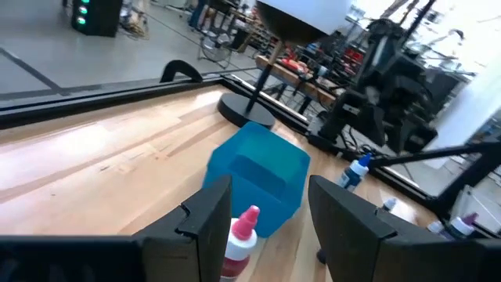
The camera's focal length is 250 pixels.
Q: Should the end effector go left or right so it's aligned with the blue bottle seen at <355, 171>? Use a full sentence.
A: To center on the blue bottle seen at <355, 171>, the arm must translate right.
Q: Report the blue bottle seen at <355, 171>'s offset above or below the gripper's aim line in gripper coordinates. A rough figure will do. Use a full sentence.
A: In the gripper frame, the vertical correction needed to align with the blue bottle seen at <355, 171> is 14 cm down.
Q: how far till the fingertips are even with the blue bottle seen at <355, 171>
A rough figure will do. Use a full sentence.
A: To be level with the blue bottle seen at <355, 171>, the gripper must still advance 30 cm.
